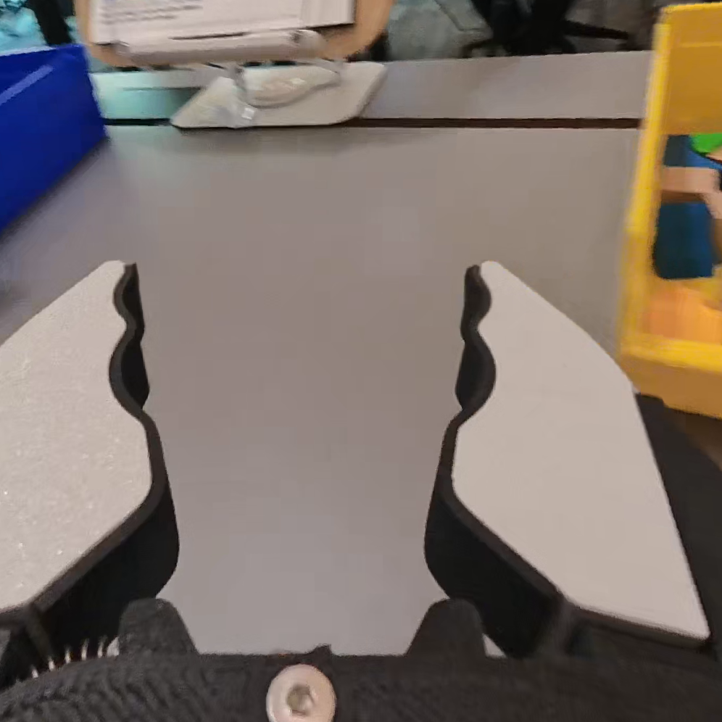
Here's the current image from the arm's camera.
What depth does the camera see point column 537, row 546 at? approximately 7.2 cm
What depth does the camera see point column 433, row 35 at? approximately 283.5 cm
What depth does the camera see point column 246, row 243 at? approximately 45.2 cm
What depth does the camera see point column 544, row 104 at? approximately 55.0 cm
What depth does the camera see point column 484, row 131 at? approximately 52.8 cm
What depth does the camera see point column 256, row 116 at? approximately 61.5 cm
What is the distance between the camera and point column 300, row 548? approximately 27.5 cm
